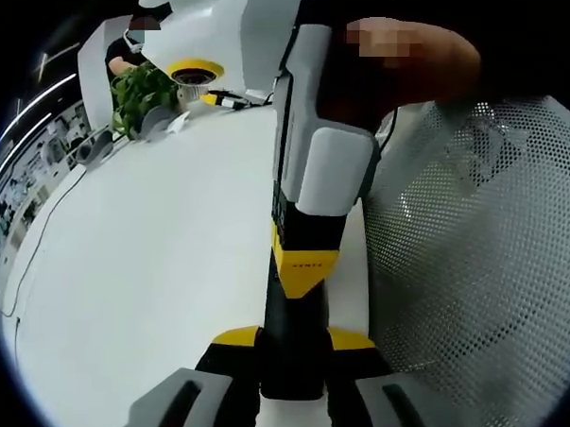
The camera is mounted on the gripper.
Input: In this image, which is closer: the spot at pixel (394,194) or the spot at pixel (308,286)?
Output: The spot at pixel (308,286) is closest.
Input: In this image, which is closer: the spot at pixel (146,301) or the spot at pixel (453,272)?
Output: The spot at pixel (453,272) is closest.
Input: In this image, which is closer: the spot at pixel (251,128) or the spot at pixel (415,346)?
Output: The spot at pixel (415,346) is closest.
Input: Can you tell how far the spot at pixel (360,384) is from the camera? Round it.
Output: 5 cm, roughly.
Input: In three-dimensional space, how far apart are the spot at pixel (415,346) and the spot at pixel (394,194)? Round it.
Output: I'd say 12 cm.
